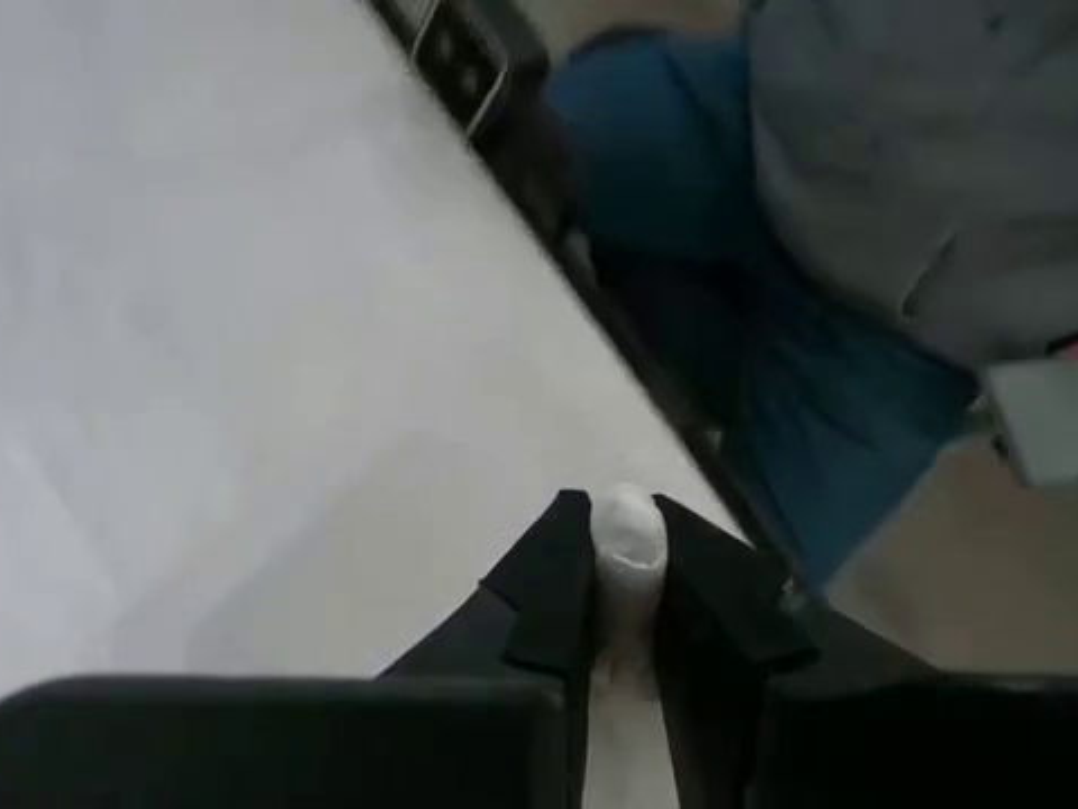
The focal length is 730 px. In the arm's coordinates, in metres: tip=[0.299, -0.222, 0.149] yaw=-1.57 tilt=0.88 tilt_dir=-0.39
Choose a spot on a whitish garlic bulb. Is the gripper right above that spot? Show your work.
Whitish garlic bulb: pixel (625, 535)
Where the gripper would land: (390, 653)
Gap right in the image ≈ -0.008 m, ignoring height (the point only appears right of the landing spot because of the viewpoint)
Gap up in the image ≈ -0.005 m, ignoring height (the point only appears above the landing spot because of the viewpoint)
Image right, in the arm's axes = (cos(yaw), sin(yaw)) = (cos(-1.57), sin(-1.57)) = (0.001, -1.000)
Image up, in the arm's axes = (-sin(yaw), cos(yaw)) = (1.000, 0.001)
Move = gap right × image right + gap up × image up = -0.008 × (0.001, -1.000) + (-0.005) × (1.000, 0.001) = (-0.005, 0.008) m
Goal = tip + move = (0.299, -0.222) + (-0.005, 0.008) = (0.294, -0.214) m
Distance to move = √((-0.005)² + 0.008²) = 0.009 m
Lined up (within 0.02 m)? 0.009 < 0.02, so yes
